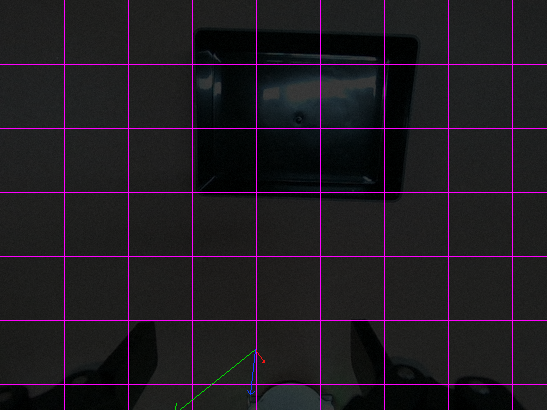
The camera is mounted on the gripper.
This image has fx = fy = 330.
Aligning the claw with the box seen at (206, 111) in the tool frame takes 3.9 inches left and 6.7 inches up.
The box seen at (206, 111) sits 21.4 inches from the camera.
